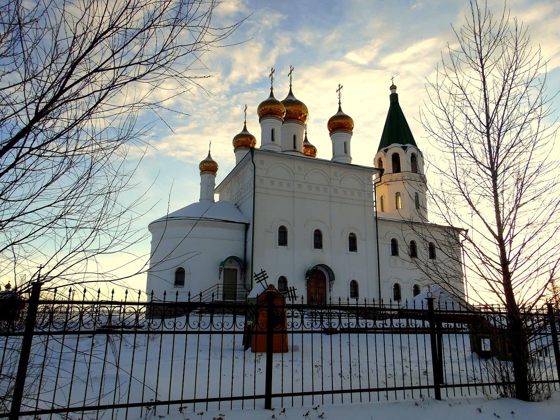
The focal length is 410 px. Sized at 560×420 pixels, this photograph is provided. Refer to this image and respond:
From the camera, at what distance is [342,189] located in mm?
19422

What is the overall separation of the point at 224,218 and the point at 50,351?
31.9 feet

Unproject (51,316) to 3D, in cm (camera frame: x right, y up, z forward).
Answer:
(-213, -99, 378)

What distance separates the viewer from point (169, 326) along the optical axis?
11523 mm

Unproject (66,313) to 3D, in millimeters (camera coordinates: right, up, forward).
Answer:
(-2040, -989, 3883)

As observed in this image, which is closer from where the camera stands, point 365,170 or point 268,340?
point 268,340

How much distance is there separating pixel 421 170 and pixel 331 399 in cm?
2388

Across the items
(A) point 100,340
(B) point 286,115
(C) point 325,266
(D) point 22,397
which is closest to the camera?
(D) point 22,397

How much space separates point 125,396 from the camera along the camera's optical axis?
198 inches

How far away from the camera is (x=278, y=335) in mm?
8805

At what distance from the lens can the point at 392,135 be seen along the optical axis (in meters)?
25.8

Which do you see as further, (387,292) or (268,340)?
(387,292)

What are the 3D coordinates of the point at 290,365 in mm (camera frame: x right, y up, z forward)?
(189, -2870, 7500)

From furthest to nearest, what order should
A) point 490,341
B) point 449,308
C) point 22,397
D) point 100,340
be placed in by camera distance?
point 449,308 → point 100,340 → point 490,341 → point 22,397

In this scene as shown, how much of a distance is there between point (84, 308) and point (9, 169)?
1.74m

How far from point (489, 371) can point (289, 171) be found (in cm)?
1313

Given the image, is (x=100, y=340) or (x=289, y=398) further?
(x=100, y=340)

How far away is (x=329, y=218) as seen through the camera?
18.7m

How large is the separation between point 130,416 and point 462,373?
579 centimetres

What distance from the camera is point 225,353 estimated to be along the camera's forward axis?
8.85 meters

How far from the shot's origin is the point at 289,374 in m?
6.66

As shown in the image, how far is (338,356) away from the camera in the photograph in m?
8.66

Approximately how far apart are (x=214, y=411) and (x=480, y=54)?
6.11 m
